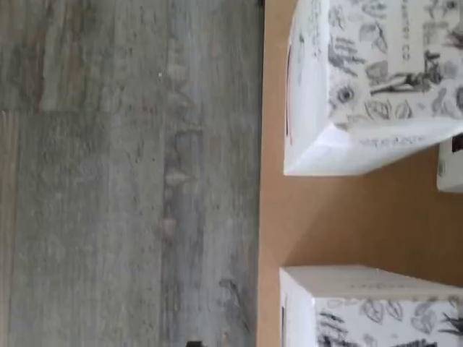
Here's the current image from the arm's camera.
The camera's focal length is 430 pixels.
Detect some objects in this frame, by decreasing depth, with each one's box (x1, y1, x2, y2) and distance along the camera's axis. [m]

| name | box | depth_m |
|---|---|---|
| brown cardboard sheet | [258, 0, 463, 347] | 0.360 |
| white floral box | [284, 0, 463, 176] | 0.183 |
| white floral box | [280, 266, 463, 347] | 0.173 |

